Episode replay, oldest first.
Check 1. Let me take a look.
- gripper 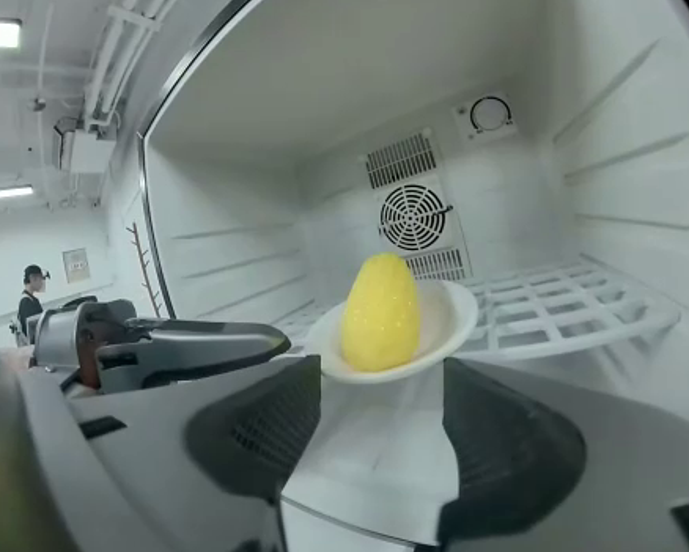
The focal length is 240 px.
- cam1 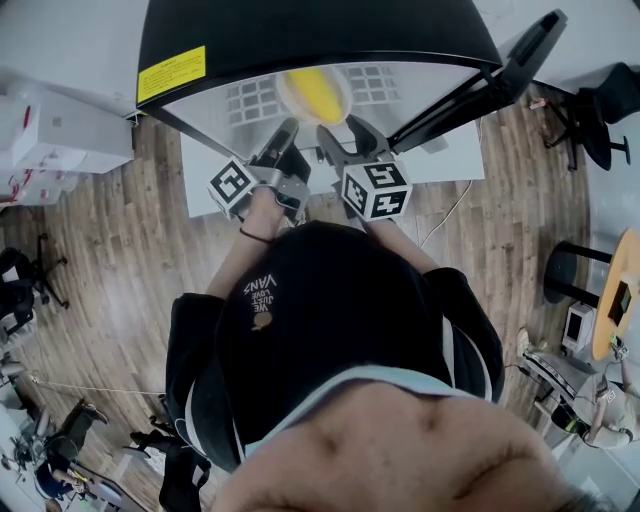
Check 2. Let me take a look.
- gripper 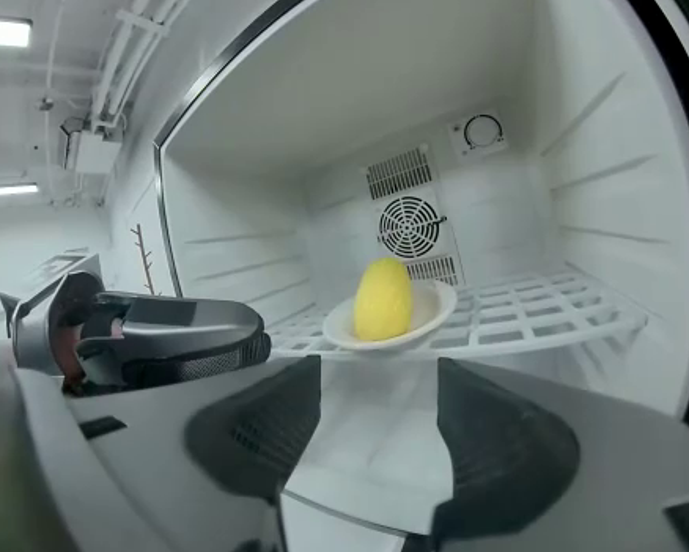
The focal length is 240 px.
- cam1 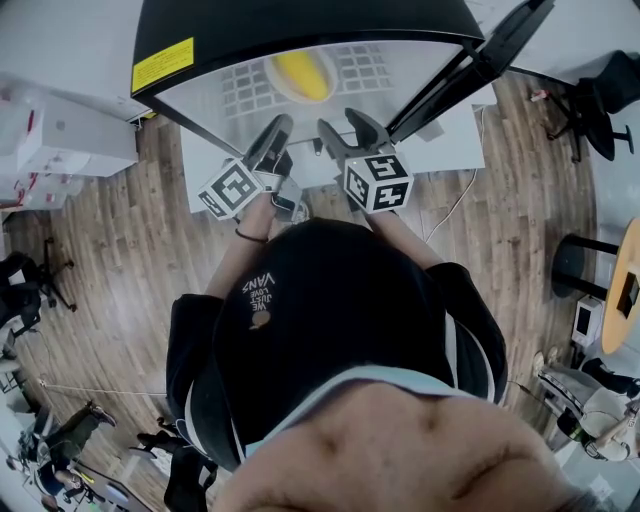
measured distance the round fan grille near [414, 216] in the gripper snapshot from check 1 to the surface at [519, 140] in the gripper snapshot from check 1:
5.8 inches
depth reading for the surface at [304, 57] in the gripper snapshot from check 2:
5.2 inches
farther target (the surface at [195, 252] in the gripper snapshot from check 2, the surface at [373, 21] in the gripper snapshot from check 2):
the surface at [195, 252] in the gripper snapshot from check 2
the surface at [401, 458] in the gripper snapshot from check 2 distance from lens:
9.2 inches
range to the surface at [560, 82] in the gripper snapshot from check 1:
3.8 inches
